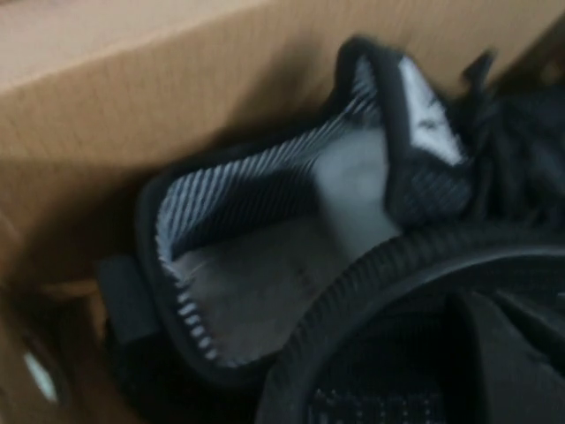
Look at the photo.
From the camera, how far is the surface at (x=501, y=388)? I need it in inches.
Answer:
about 3.0 inches
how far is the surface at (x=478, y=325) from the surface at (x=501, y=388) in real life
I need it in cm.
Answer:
about 2.2 centimetres
